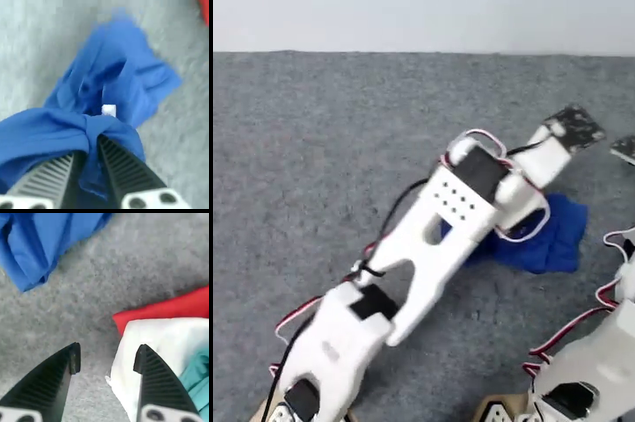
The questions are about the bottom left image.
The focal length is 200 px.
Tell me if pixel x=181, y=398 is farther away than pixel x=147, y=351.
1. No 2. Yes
1
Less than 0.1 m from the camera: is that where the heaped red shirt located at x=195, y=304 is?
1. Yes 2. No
2
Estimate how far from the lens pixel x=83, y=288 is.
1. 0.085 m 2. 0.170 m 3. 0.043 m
2
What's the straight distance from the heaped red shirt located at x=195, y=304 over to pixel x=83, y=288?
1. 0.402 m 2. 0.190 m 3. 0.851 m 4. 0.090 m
4
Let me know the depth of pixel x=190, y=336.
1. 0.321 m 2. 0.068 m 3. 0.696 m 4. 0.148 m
4
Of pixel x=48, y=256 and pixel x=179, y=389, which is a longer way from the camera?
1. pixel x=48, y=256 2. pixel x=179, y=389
1
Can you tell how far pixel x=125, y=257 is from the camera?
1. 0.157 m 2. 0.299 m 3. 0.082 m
1
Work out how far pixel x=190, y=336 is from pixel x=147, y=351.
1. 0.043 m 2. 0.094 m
1
